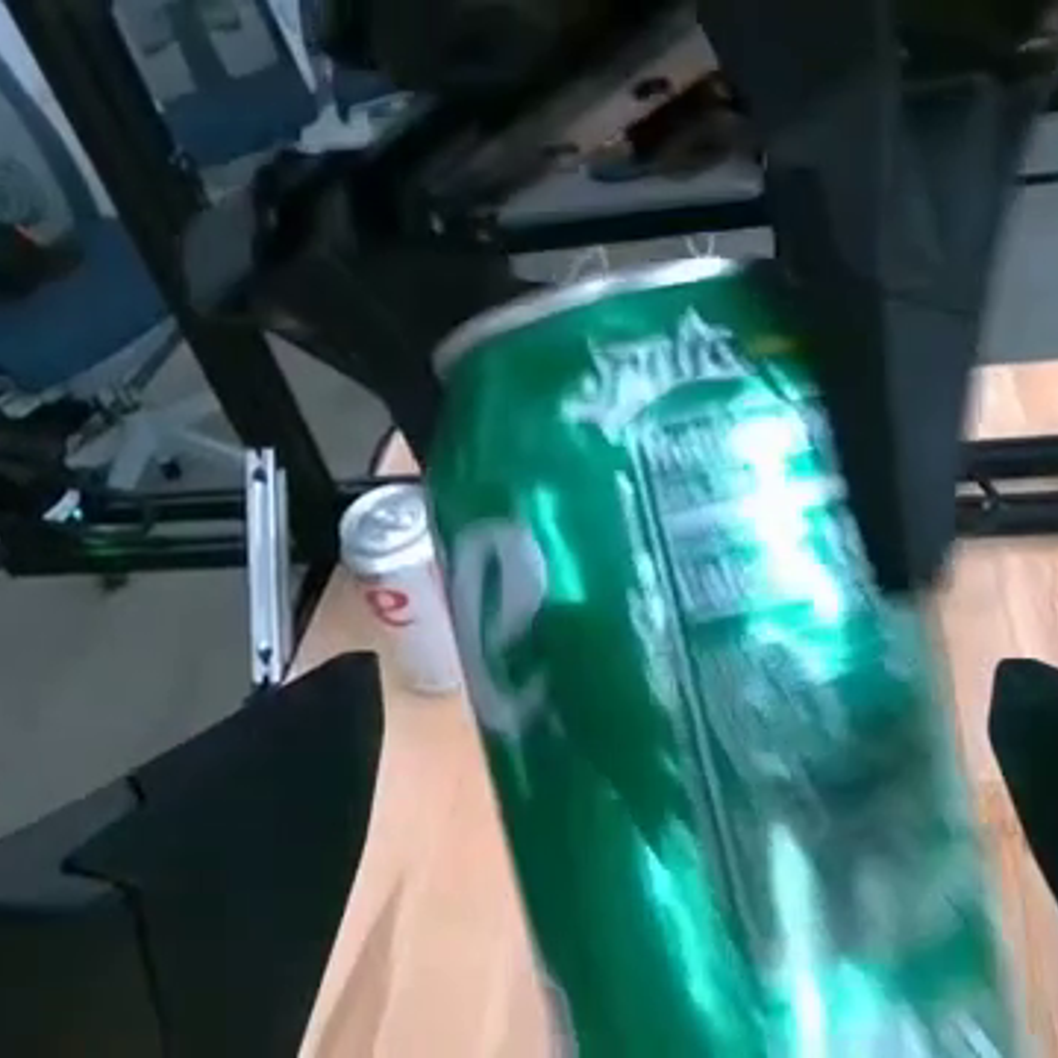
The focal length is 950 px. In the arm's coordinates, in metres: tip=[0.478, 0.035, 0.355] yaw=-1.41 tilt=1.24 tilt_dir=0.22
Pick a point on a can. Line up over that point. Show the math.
Can: at (695, 648)
Where the gripper would land: (714, 690)
Error right in the picture ≈ -0.002 m
Error up in the picture ≈ 0.004 m
Picture right, in the arm's axes = (cos(yaw), sin(yaw)) = (cos(-1.41), sin(-1.41)) = (0.160, -0.987)
Picture up, in the arm's axes = (-sin(yaw), cos(yaw)) = (0.987, 0.160)
Move = error right × picture right + error up × picture up = -0.002 × (0.160, -0.987) + 0.004 × (0.987, 0.160) = (0.004, 0.003) m
Target = tip + move = (0.478, 0.035) + (0.004, 0.003) = (0.482, 0.038) m
Length of the move = √(0.004² + 0.003²) = 0.005 m
Lined up before moving (within 0.02 m)? 0.005 < 0.02, so yes
